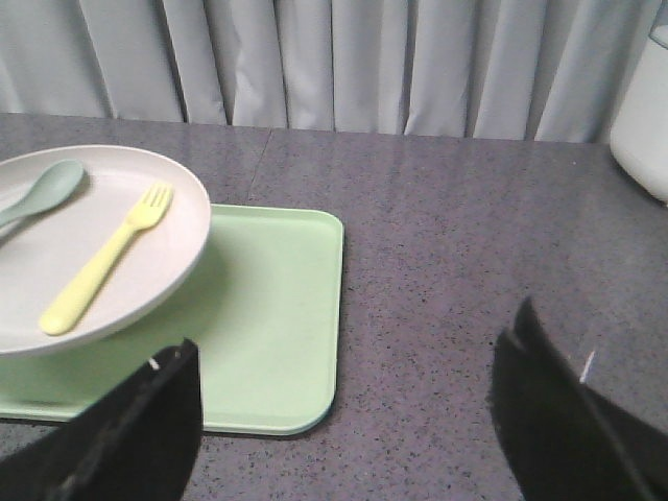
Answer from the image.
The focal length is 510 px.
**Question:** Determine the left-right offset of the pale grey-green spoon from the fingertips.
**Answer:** left by 24.1 cm

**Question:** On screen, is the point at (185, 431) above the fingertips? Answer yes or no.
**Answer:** no

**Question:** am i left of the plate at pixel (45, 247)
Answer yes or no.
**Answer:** no

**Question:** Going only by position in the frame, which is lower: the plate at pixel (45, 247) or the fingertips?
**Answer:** the fingertips

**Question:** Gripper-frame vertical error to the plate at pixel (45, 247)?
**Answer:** down by 8.7 cm

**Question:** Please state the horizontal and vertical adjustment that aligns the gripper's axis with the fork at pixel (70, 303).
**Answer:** left by 19.2 cm; down by 10.3 cm

